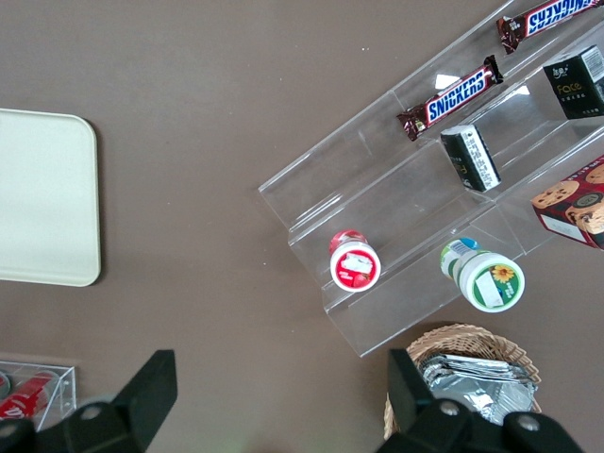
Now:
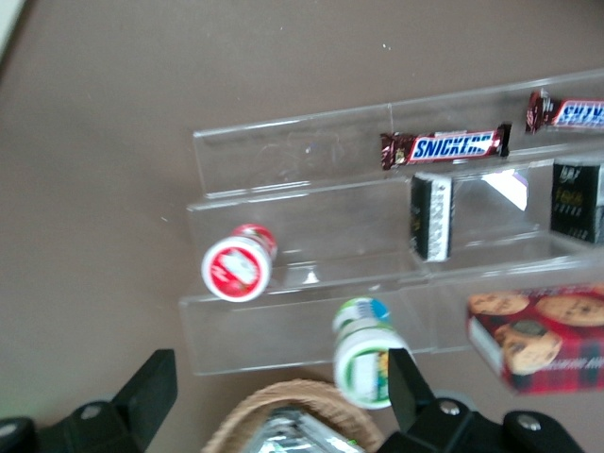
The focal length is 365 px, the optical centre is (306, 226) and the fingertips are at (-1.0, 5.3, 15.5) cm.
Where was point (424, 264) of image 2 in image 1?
[483, 195]
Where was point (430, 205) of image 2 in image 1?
[468, 150]
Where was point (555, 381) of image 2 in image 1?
out of view
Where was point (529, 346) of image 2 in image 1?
[596, 210]
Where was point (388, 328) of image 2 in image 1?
[484, 252]
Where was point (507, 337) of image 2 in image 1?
[576, 213]
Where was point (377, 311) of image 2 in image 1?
[469, 245]
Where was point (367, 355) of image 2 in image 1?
[483, 275]
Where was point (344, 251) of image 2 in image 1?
[417, 216]
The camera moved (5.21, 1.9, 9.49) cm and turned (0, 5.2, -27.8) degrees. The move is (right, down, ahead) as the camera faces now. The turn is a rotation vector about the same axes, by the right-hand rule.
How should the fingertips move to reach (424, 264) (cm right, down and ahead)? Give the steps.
In image 1: (483, 195)
Lens distortion: small, but the shift is too small to rely on once the turn is undone
Estimated depth ≈ 34.3 cm
Right of the camera = (x − centre x) × depth / focal length = (424 − 306) × 34.3 / 365 = 11.1 cm
Down from the camera = (y − centre y) × depth / focal length = (264 − 226) × 34.3 / 365 = 3.6 cm
From the fingertips = (right, down, depth) − fingertips = (11.1, 3.6, 34.3) − (-1.0, 5.3, 15.5) = (12.1, -1.7, 18.8) cm
If I closed now, would that point be between the fingertips? no
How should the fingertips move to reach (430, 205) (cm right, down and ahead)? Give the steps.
In image 1: (468, 150)
Lens distortion: small
Corrected for the turn = (468, 150) rotated by (0, -5.2, 27.8) degrees = (447, 226)
Shift in y = 226 − 205 = 21 px
Pixels from centre = 226 − 226 = 0 px
Depth = (focal length × move down − pixels from centre × move ahead) / shift = (365 × 1.9 − 0 × 9.49) / 21 = (693.5 − 0) / 21 = 693.5 / 21 = 33.0 cm
Right of the camera = (x − centre x) × depth / focal length = (430 − 306) × 33.0 / 365 = 11.2 cm
Down from the camera = (y − centre y) × depth / focal length = (205 − 226) × 33.0 / 365 = -1.9 cm
From the fingertips = (right, down, depth) − fingertips = (11.2, -1.9, 33.0) − (-1.0, 5.3, 15.5) = (12.2, -7.2, 17.5) cm
If I closed now, would that point be between the fingertips? no
